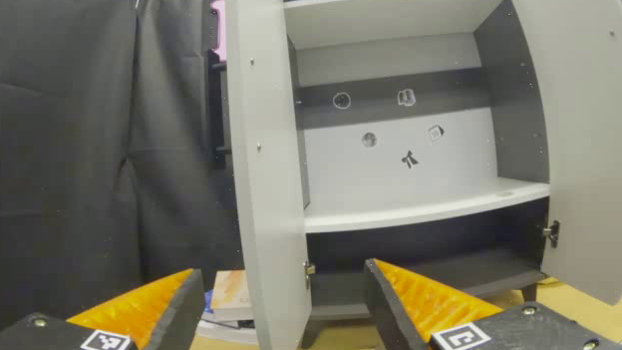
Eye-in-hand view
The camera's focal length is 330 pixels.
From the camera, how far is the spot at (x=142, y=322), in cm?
Close to 10.5 cm.
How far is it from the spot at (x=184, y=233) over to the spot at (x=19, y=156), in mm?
Estimated: 640 mm.
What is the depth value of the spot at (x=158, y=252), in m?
The spot at (x=158, y=252) sits about 1.071 m away.
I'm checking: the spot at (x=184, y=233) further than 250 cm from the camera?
nope
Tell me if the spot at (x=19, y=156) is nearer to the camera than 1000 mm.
yep
